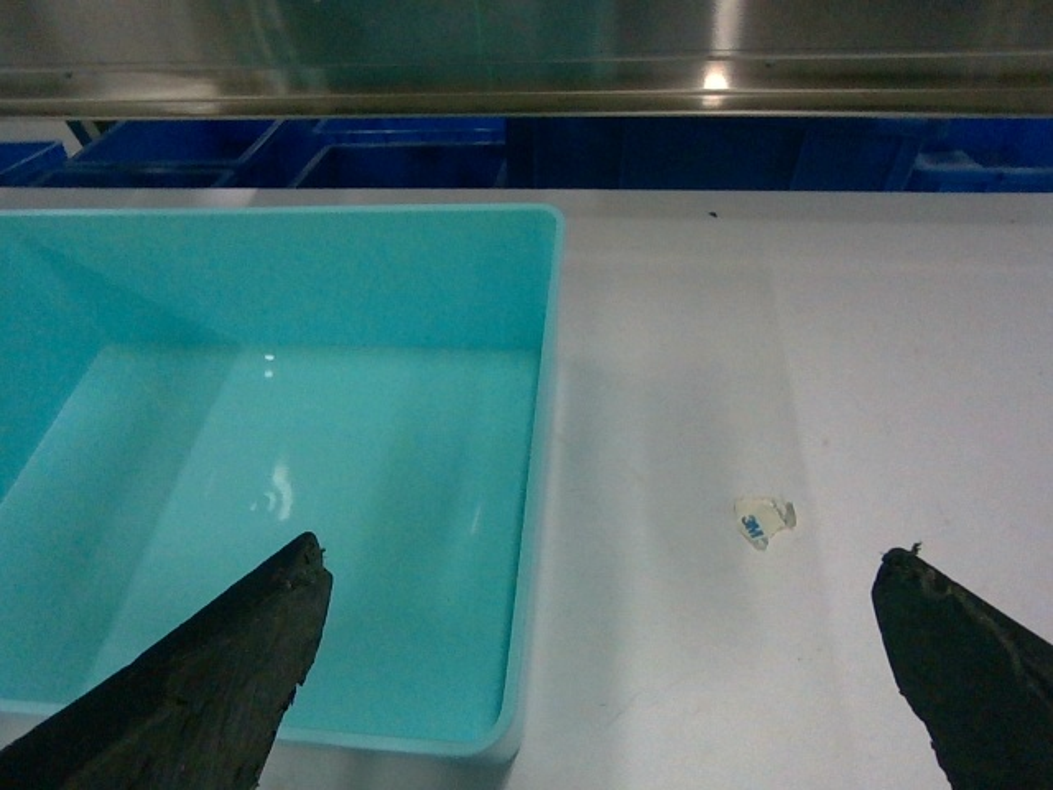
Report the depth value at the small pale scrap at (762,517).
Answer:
Relative to the camera, the small pale scrap at (762,517) sits at a depth of 12.6 in.
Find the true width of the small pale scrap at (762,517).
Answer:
The small pale scrap at (762,517) measures 1.1 in across.
